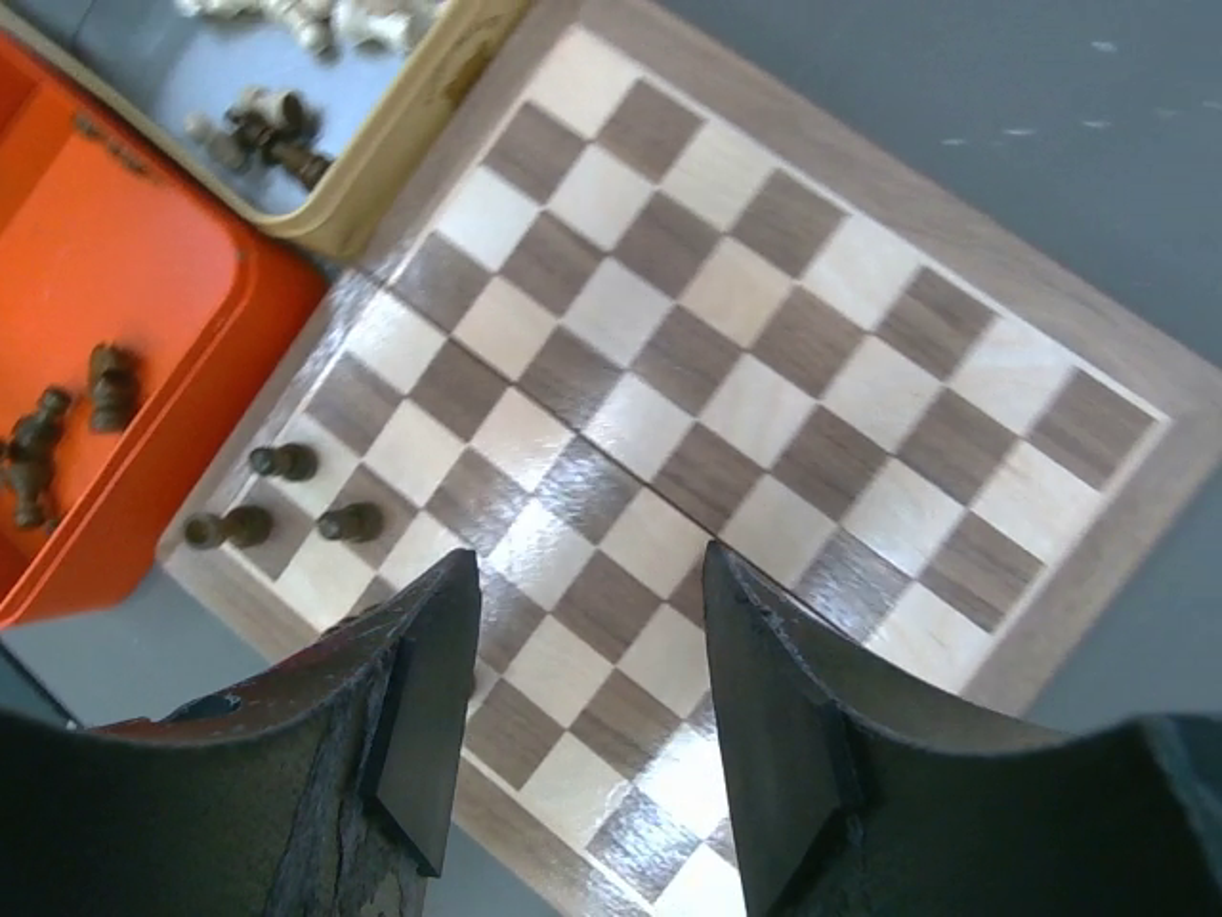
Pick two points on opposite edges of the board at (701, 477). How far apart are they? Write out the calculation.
Actual span ~ 28.2 cm
Edge pixels: (458, 819), (916, 178)
Apparent span = sqrt((916 - 458)**2 + (819 - 178)**2) = 788 px
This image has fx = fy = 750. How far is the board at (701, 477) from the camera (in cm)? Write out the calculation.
Distance = focal length * actual span / apparent span = 750 * 28.2 / 788 = 26.8 cm
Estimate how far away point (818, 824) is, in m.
0.072
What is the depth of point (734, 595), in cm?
11.7
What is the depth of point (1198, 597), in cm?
26.2
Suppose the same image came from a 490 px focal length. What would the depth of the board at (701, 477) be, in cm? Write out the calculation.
Distance = focal length * actual span / apparent span = 490 * 28.2 / 788 = 17.5 cm
